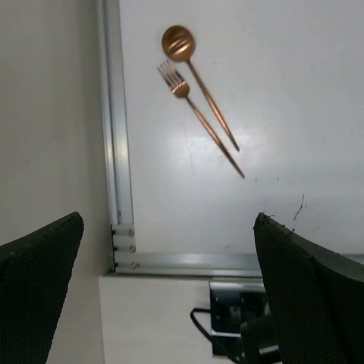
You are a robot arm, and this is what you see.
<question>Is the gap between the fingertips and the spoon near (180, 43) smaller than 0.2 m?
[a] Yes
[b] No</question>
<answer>[b]</answer>
